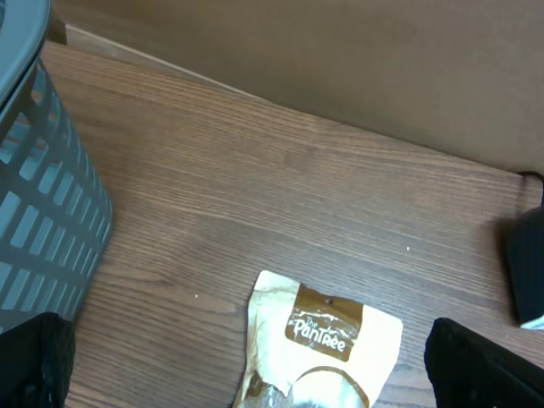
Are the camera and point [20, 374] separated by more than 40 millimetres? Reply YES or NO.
YES
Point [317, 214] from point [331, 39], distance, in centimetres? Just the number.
18.8
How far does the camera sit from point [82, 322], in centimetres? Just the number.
36.6
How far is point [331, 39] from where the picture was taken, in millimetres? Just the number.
383
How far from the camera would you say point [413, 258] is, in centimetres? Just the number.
42.0
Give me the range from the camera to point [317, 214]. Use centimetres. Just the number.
43.0
